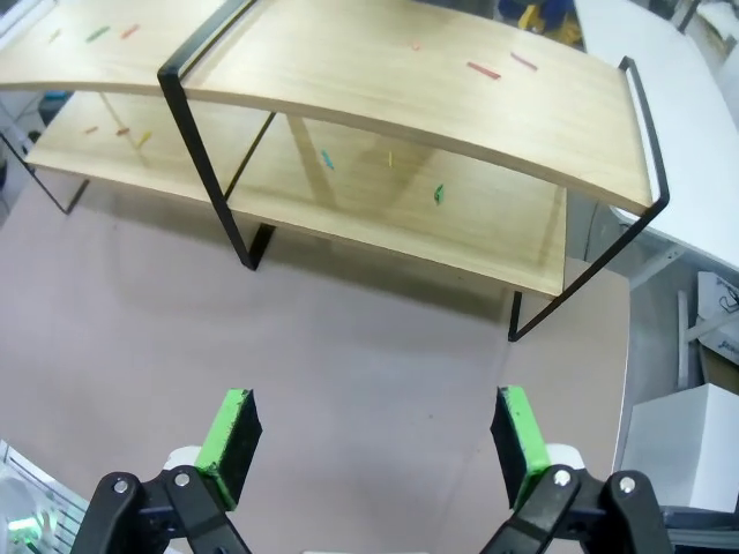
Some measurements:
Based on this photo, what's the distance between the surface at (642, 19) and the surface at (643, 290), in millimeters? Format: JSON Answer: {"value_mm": 1077}
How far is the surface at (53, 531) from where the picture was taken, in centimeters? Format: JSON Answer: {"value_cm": 53}
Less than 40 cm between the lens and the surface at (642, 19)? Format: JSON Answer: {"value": false}
